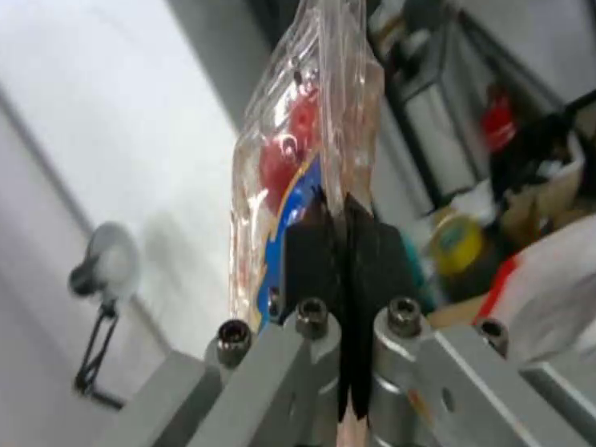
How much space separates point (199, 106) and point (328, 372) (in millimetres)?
718

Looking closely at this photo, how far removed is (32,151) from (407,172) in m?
1.19

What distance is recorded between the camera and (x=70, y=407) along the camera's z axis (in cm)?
124.9

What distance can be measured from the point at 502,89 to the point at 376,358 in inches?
114.76

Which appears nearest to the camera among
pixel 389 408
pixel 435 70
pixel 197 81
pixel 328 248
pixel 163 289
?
pixel 389 408

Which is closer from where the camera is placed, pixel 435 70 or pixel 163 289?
pixel 163 289

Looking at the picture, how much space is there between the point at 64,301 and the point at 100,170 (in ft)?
1.42

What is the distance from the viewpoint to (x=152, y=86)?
30.57 inches

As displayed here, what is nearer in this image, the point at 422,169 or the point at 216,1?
the point at 216,1

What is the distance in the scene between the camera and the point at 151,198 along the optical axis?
2.999 feet

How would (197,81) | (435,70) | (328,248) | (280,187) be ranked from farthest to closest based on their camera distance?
1. (435,70)
2. (197,81)
3. (280,187)
4. (328,248)

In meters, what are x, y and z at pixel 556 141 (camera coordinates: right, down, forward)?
(1.510, -0.360, 2.257)

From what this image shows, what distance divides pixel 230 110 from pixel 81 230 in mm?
560

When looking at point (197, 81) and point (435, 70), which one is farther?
point (435, 70)

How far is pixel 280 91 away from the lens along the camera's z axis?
146mm

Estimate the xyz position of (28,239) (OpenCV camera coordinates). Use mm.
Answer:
(-772, 35, 1116)

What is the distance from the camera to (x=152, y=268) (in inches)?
40.33

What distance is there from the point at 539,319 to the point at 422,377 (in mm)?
225

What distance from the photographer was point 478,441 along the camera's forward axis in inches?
2.70

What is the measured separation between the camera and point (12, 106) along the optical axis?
965mm

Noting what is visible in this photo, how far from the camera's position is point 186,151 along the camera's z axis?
811 mm

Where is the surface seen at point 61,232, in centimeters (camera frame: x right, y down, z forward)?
(-64.6, 1.9, 106.5)

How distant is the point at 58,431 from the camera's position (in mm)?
1187
